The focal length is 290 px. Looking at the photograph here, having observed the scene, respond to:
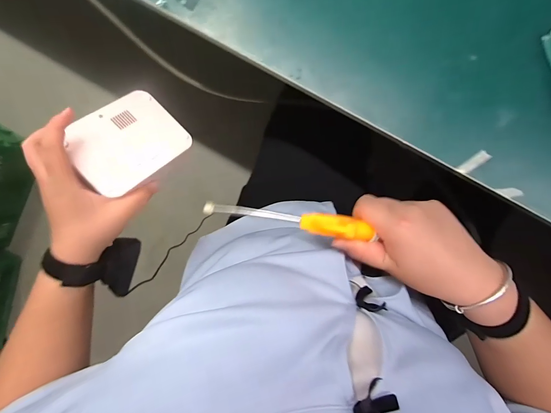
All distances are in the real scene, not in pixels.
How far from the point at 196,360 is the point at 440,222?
0.236 meters

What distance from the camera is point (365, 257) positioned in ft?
0.900

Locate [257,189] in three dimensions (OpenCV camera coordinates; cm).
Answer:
(-3.5, -3.3, 56.3)

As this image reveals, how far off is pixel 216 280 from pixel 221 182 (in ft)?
2.811

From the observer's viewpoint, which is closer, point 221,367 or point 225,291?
point 221,367

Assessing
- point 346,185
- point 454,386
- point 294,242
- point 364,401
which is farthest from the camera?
point 346,185

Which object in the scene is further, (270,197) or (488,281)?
(270,197)

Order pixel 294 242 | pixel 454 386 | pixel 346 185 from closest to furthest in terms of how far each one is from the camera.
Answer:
1. pixel 454 386
2. pixel 294 242
3. pixel 346 185

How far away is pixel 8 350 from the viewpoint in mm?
315

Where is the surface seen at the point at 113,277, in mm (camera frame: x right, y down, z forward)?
(-196, 86, 352)

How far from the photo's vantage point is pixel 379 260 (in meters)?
0.270

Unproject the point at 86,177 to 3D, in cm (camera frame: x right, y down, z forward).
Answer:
(-20.6, -3.2, 31.7)

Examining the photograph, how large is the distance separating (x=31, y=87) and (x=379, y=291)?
1585mm

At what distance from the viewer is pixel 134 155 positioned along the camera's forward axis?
13.71 inches

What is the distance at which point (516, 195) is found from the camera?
0.292 meters

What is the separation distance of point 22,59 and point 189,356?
1.528 m

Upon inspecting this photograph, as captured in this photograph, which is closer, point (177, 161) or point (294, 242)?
point (294, 242)

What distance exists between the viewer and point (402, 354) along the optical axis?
0.247 metres

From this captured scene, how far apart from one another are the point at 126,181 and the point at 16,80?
4.387 ft

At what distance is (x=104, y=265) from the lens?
0.343 metres

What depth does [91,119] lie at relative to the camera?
338 mm

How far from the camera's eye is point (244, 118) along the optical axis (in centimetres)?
103.1

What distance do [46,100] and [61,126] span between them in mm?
1314
